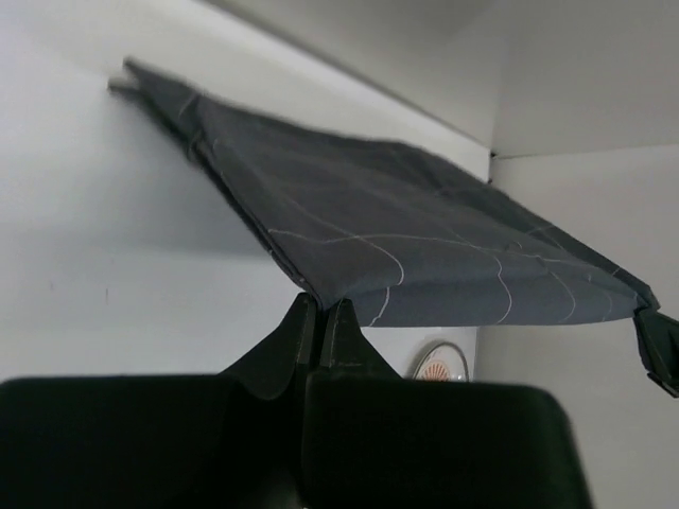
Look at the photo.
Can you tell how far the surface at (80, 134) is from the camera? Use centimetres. 37.3cm from the camera.
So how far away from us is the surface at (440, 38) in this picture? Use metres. About 0.474m.
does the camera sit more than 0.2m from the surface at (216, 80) Yes
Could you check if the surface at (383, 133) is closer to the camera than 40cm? No
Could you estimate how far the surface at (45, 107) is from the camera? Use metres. 0.355m or so.
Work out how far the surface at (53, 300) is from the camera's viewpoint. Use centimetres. Roughly 36.4cm.
